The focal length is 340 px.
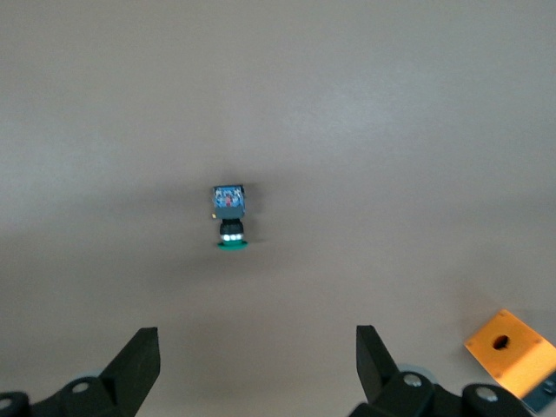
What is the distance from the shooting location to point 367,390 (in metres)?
0.129

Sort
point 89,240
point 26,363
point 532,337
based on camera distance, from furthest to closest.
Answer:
point 26,363 → point 89,240 → point 532,337

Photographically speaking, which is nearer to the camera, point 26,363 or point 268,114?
point 268,114

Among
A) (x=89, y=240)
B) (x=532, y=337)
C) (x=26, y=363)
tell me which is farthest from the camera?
(x=26, y=363)

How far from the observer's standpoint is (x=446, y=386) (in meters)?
0.459

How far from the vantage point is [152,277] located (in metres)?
0.444

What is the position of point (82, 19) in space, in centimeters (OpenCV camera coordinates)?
(-23.1, -22.3, 39.1)

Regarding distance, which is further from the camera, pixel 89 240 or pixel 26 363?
pixel 26 363

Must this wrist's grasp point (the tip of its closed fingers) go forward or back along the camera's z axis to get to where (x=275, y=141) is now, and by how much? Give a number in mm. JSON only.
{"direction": "forward", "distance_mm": 245}

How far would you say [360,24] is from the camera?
1.254 ft

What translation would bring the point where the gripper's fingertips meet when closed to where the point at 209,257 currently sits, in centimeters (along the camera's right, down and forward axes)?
(-8.1, 0.2, 27.4)

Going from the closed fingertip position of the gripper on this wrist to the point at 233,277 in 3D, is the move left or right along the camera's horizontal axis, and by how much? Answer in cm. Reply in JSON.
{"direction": "left", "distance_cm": 5.1}

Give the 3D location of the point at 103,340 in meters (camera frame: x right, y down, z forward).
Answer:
(-0.245, 0.182, 0.463)

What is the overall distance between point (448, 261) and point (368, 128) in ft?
0.651

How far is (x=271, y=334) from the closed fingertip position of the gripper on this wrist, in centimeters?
31.0

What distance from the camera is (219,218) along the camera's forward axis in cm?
39.9

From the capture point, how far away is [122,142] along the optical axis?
1.361 feet

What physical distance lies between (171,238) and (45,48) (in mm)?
272

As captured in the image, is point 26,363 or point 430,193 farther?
point 26,363

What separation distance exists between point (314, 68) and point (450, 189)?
22.2 centimetres

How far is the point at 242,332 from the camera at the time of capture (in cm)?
45.4

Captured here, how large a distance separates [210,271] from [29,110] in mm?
299

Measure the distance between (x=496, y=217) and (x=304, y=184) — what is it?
0.243 m

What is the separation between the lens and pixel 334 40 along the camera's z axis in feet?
1.266

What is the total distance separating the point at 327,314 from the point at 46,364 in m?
0.403

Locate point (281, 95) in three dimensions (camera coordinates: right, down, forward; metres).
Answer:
(0.001, -0.136, 0.399)

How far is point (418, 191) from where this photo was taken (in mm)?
414
